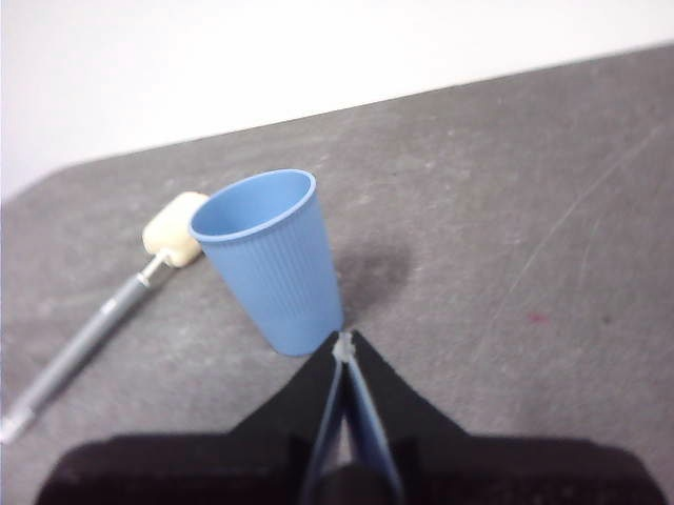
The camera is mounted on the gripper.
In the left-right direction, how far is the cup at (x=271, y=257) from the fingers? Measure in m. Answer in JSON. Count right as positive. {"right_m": -0.041}
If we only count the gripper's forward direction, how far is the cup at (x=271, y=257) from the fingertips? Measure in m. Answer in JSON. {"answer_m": 0.132}
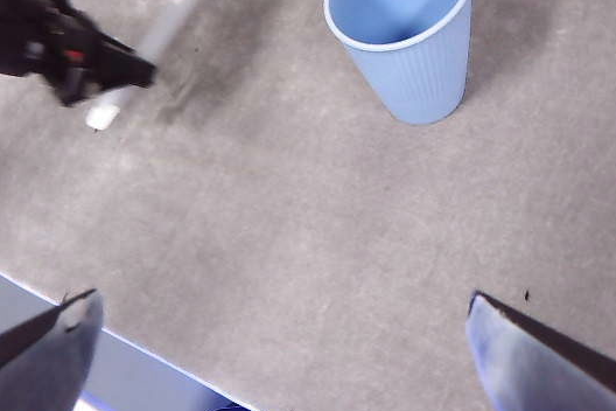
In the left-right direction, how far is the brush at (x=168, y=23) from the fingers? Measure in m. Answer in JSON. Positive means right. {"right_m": -0.114}
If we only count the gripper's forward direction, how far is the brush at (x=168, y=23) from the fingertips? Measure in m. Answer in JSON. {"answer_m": 0.423}
